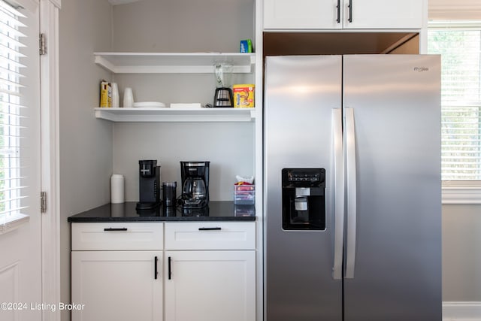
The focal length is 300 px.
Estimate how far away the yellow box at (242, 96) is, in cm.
201.4
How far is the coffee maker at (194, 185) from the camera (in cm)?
210.7
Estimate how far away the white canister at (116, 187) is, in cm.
224.2
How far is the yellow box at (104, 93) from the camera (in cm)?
208.2
